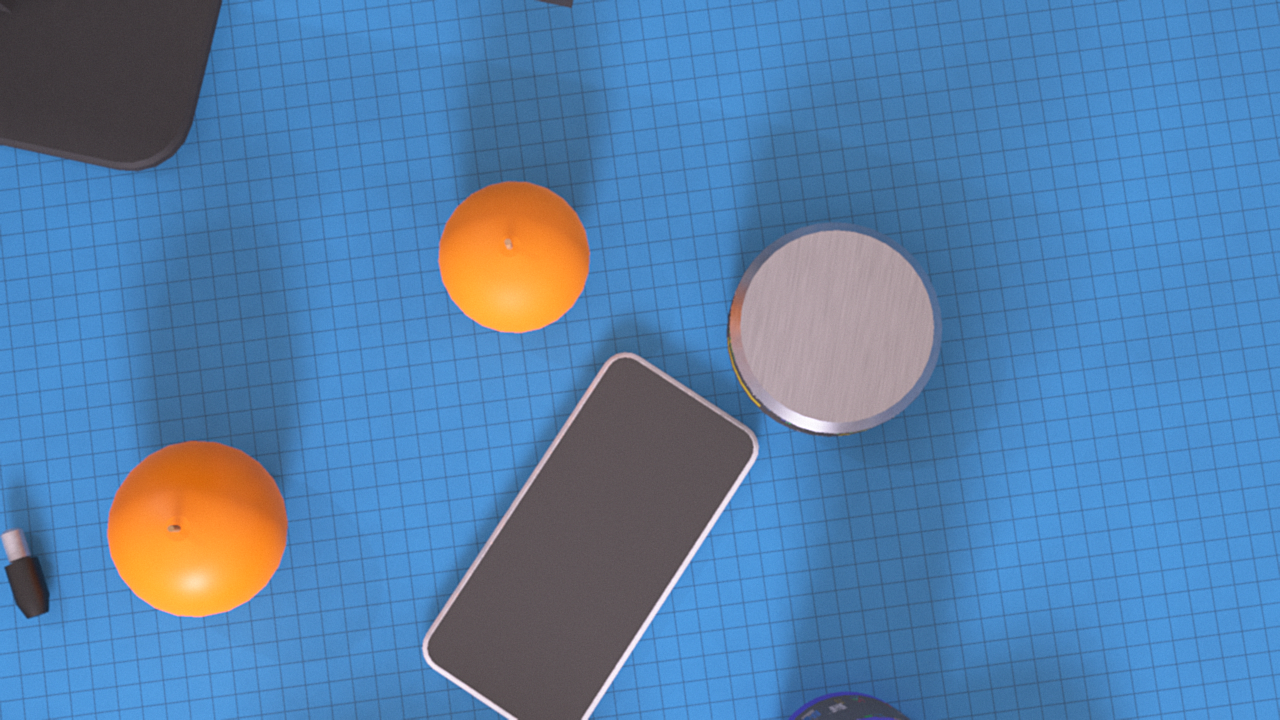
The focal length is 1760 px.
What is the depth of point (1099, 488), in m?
0.73
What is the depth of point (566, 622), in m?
0.72
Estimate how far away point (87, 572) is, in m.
0.73
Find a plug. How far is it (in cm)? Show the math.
Pixel: (25, 575)
Edges: (10, 529), (38, 615)
Size in pixels = √((38 - 10)² + (615 - 529)²) = 90 px
True size ≈ 3.7 cm
Distance = focal length × true size / size in pixels = 1760 × 3.7 / 90 = 72.4 cm
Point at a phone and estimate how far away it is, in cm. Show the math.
Pixel: (591, 545)
Edges: (488, 704), (693, 392)
Size in pixels = √((693 - 488)² + (704 - 392)²) = 373 px
True size ≈ 15.1 cm
Distance = focal length × true size / size in pixels = 1760 × 15.1 / 373 = 71.2 cm
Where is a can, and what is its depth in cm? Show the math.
Pixel: (834, 329)
Edges: (757, 406), (909, 254)
Size in pixels = √((909 - 757)² + (406 - 254)²) = 215 px
True size ≈ 8.6 cm
Distance = focal length × true size / size in pixels = 1760 × 8.6 / 215 = 70.4 cm
